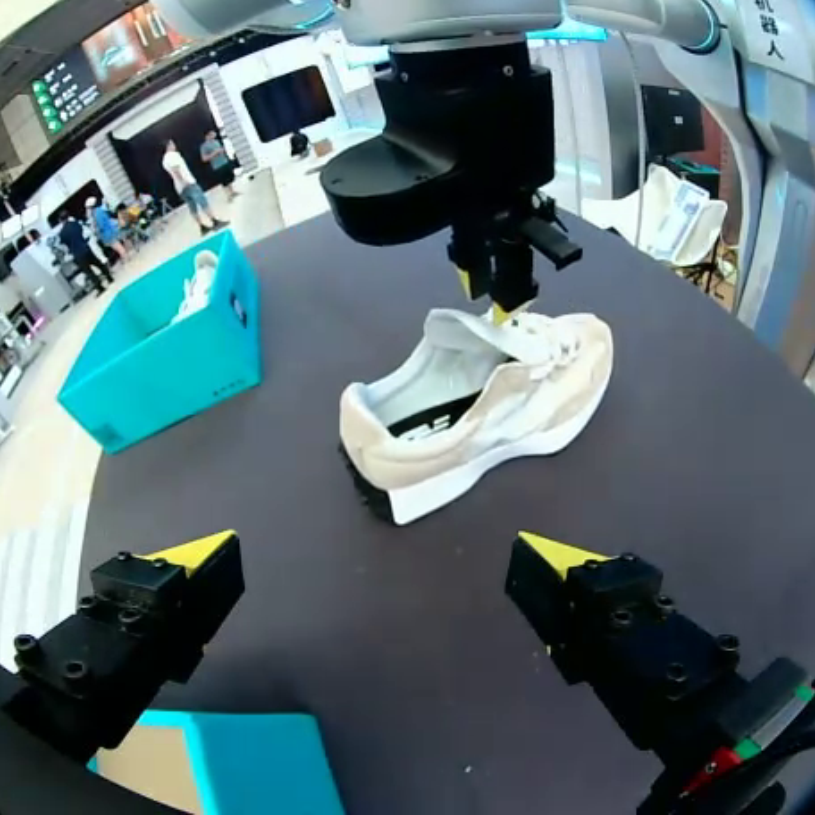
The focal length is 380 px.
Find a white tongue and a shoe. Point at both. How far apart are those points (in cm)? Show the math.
White tongue: pixel (460, 331), depth ~ 30.2 cm
Shoe: pixel (483, 395), depth ~ 25.9 cm
Offset across the image ~ 5.3 cm
Depth offset = 30.2 - 25.9 = 4.3 cm
Total distance = sqrt(offset across the image**2 + depth offset**2) = sqrt(5.3**2 + 4.3**2) = 6.8 cm
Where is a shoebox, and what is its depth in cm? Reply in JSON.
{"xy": [145, 372], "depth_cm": 43.2}
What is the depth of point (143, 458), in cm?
47.3
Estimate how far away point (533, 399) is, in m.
0.286
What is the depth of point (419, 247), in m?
0.656
